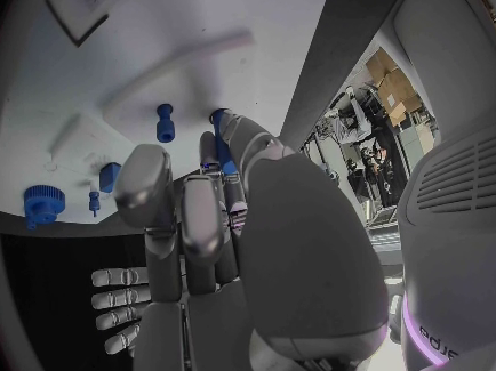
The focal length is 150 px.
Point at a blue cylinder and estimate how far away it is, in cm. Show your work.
Position in the image: (165, 129)
Edges: (165, 104), (165, 142)
Size in the image = 142 - 104 = 38 px
Real size: about 2.2 cm
Depth = focal length * real size / size in the image = 150 * 2.2 / 38 = 8.7 cm
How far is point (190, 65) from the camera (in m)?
0.076
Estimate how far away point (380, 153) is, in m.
2.297
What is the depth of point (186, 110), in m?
0.106
